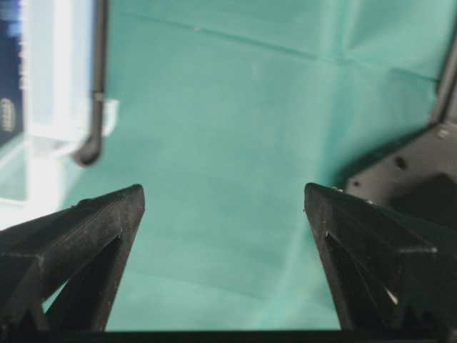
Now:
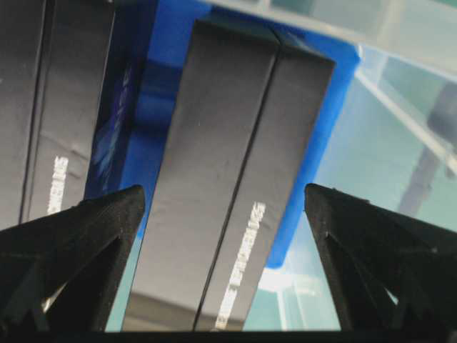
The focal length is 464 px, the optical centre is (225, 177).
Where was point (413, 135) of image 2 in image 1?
out of view
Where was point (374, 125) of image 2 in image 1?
out of view
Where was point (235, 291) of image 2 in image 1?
out of view
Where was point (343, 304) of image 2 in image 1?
on the gripper
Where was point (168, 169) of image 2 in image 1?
out of view
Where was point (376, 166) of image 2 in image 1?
out of view
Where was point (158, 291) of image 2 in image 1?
out of view
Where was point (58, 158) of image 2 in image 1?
out of view
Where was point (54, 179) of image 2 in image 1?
out of view
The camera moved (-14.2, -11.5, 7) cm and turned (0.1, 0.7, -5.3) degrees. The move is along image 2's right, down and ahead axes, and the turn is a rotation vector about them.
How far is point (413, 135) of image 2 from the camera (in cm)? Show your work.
Match in image 1: out of view, so can't triangulate
Depth ~ 17.3 cm
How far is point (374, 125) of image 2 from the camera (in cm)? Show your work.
Match in image 1: out of view, so can't triangulate
Depth ~ 21.1 cm
